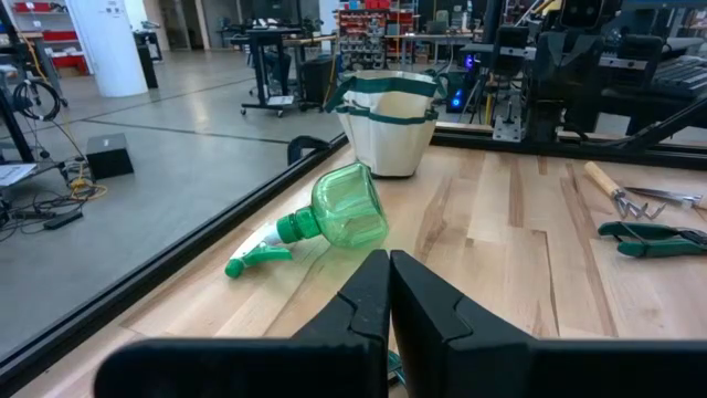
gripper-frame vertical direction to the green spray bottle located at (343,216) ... down
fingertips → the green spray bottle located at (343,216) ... 26 centimetres
